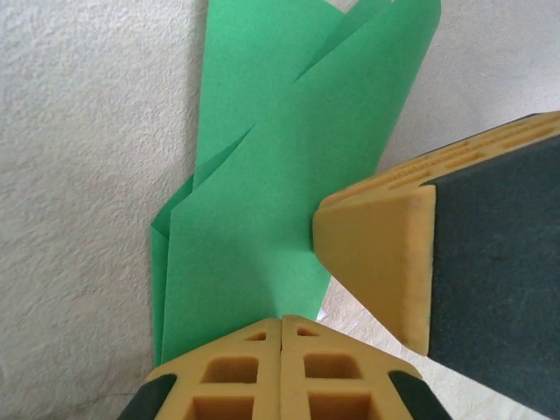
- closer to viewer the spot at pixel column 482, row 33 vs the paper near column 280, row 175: the paper near column 280, row 175
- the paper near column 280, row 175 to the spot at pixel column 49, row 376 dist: 6.6 centimeters
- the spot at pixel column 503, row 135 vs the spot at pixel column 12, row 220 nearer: the spot at pixel column 12, row 220
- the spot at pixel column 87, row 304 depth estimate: 6.9 centimeters
